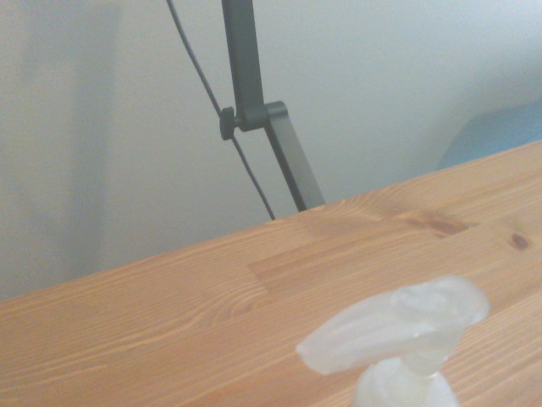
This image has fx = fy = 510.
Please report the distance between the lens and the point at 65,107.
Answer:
65.5cm
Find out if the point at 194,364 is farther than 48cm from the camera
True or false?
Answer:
false
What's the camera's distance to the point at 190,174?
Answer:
80.9cm
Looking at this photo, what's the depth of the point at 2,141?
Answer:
63.9cm
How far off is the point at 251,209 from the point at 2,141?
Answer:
41.4cm
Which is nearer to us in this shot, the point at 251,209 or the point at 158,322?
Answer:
the point at 158,322
